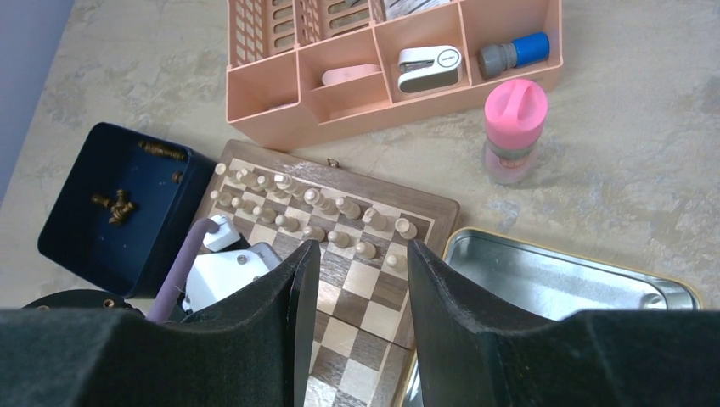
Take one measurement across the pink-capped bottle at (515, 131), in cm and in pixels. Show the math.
Actual size ≈ 3.7 cm
Edges: (486, 130), (541, 132)
Apparent size = √((541 − 486)² + (132 − 130)²) = 55 px
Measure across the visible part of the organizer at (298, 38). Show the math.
Actual size ≈ 33.3 cm
Edges: (227, 75), (559, 75)
Apparent size = 559 − 227 = 332 px
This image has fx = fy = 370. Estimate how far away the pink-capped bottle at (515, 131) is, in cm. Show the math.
Distance = focal length × actual size ÷ apparent size = 370 × 3.7 ÷ 55 = 24.9 cm
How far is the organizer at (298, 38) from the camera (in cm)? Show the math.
Distance = focal length × actual size ÷ apparent size = 370 × 33.3 ÷ 332 = 37.1 cm
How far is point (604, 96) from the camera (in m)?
0.355
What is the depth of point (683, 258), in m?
0.307
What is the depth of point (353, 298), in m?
0.356
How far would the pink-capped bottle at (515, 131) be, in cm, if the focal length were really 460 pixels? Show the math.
Distance = focal length × actual size ÷ apparent size = 460 × 3.7 ÷ 55 = 30.9 cm
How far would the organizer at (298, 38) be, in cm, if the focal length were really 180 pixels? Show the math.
Distance = focal length × actual size ÷ apparent size = 180 × 33.3 ÷ 332 = 18.1 cm
